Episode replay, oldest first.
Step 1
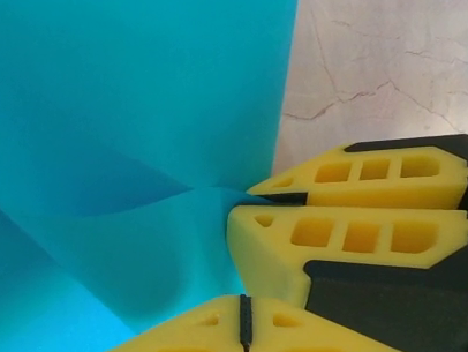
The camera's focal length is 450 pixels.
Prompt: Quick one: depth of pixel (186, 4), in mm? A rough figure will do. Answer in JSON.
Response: {"estimate_mm": 110}

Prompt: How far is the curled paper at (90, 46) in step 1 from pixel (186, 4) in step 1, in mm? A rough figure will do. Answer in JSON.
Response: {"estimate_mm": 27}

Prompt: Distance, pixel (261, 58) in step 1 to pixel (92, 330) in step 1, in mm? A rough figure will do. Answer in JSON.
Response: {"estimate_mm": 85}

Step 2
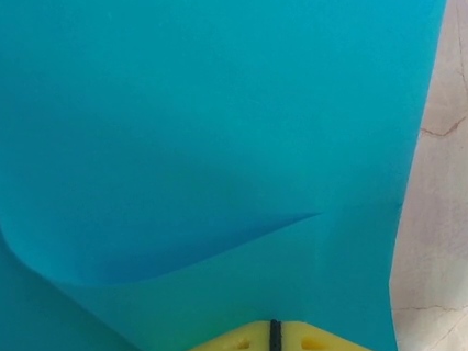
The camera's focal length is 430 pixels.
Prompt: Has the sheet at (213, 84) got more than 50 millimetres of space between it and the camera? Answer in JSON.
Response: {"estimate": true}

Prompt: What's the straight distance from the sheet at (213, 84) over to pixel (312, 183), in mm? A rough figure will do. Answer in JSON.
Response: {"estimate_mm": 32}

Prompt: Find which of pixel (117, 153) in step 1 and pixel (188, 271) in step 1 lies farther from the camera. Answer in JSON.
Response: {"estimate": "pixel (188, 271) in step 1"}

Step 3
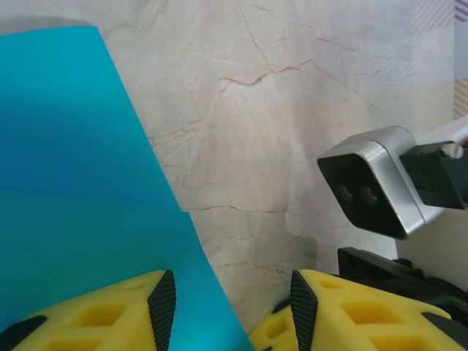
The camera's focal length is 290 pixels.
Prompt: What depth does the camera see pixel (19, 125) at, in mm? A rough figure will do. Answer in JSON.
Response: {"estimate_mm": 67}

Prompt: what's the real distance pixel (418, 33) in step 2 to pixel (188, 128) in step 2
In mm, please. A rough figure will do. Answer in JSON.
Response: {"estimate_mm": 67}

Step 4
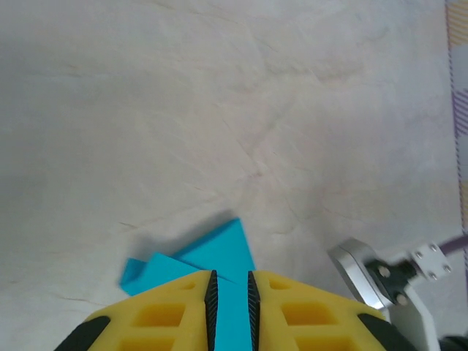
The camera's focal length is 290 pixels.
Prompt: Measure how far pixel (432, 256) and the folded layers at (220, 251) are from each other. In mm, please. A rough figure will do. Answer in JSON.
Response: {"estimate_mm": 125}

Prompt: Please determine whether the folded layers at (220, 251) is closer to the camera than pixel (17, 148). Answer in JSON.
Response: {"estimate": false}

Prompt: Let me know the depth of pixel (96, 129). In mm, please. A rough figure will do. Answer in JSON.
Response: {"estimate_mm": 143}

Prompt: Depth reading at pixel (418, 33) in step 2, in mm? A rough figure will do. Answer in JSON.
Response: {"estimate_mm": 102}

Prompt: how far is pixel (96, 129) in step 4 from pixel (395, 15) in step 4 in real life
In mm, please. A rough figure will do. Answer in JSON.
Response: {"estimate_mm": 411}

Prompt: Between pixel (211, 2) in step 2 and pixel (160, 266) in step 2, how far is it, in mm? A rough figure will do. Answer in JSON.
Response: {"estimate_mm": 43}

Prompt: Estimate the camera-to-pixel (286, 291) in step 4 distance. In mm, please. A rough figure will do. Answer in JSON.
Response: {"estimate_mm": 73}

